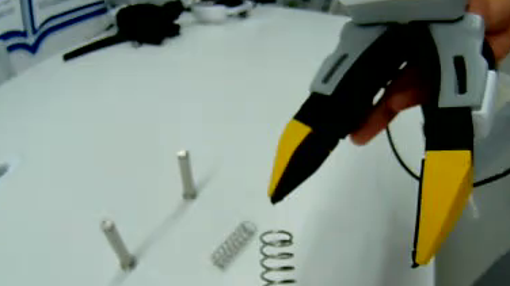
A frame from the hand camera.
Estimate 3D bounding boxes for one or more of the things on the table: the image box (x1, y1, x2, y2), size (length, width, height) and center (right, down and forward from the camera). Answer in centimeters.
1. silver metal bolt: [100, 220, 137, 271], [1.2, 0.9, 5.8], [-11.4, 8.6, 20.9] cm

